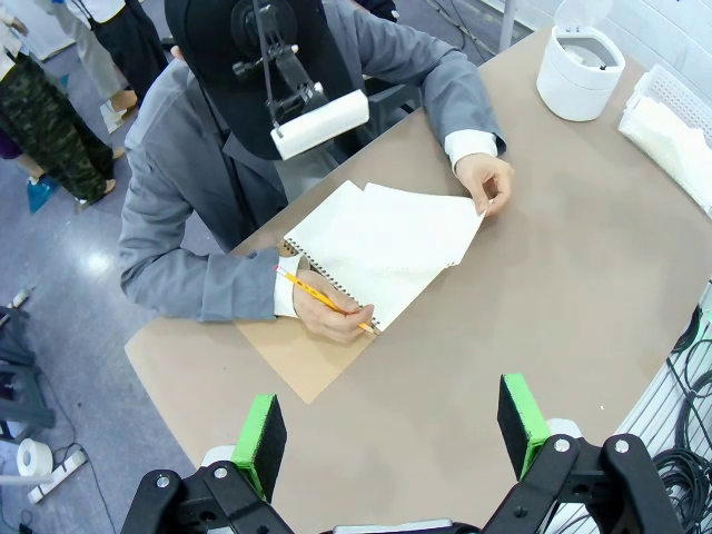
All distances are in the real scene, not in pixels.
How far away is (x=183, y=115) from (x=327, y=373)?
402 mm

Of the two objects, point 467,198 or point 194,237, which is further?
point 194,237

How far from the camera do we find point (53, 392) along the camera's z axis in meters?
1.441

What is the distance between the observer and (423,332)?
1.779 ft

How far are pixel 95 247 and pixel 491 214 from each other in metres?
1.857

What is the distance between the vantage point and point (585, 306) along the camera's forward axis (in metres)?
0.526

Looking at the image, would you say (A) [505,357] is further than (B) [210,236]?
No

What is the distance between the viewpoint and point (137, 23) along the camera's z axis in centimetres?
128.0

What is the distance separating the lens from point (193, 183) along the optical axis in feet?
1.771

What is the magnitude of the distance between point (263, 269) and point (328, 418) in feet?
0.720

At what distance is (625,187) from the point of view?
1.912 ft

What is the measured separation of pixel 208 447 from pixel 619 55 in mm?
930

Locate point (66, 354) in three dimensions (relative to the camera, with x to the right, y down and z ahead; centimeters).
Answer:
(-133.9, 38.4, 150.0)

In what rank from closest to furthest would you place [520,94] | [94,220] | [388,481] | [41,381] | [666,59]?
1. [388,481]
2. [520,94]
3. [666,59]
4. [41,381]
5. [94,220]

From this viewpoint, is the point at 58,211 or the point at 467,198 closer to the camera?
the point at 467,198

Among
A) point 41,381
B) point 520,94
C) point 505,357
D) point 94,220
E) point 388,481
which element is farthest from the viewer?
point 94,220

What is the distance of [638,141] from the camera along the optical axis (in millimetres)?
597

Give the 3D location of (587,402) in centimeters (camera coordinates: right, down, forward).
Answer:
(32.9, 18.4, 48.1)

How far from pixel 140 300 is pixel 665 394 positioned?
94.2cm

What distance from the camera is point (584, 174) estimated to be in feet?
1.962

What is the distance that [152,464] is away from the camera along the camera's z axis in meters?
1.319

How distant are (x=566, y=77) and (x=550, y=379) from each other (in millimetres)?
491

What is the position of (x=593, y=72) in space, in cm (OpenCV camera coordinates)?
(38.8, -32.3, 51.6)
